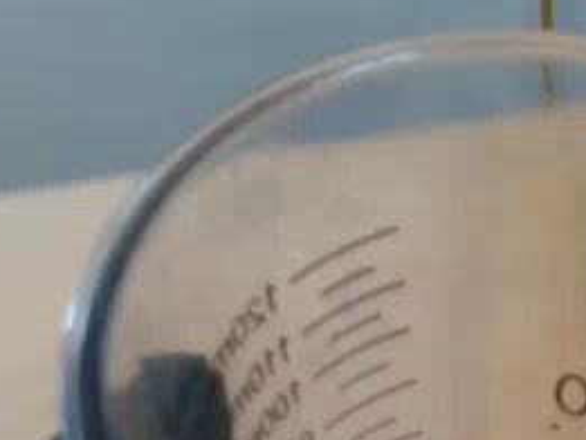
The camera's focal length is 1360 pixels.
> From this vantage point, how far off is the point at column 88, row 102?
About 125.2cm.
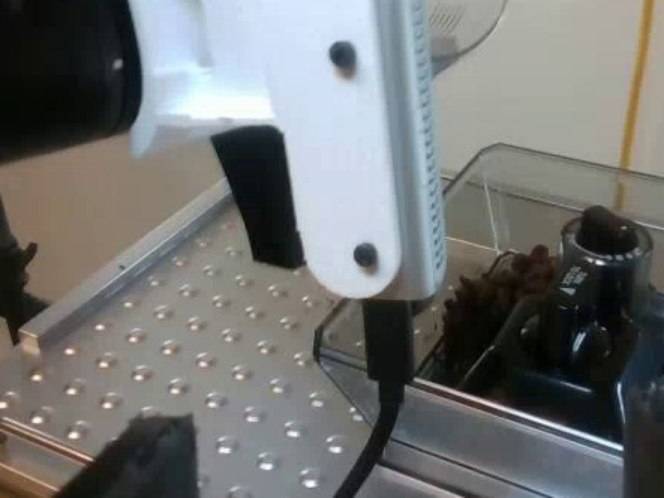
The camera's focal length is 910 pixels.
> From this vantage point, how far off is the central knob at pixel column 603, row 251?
About 34.5cm.
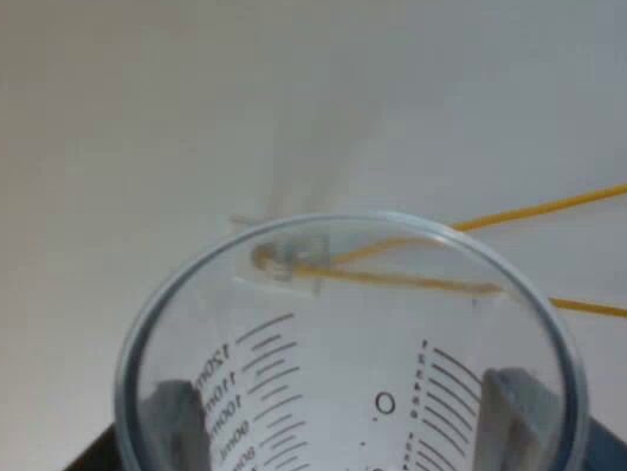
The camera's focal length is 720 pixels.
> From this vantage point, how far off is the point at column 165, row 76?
About 66.8cm.
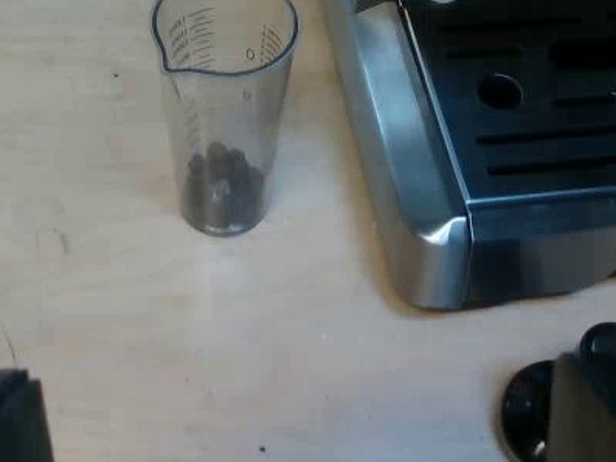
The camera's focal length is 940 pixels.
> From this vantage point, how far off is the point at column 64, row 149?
About 43.0cm.
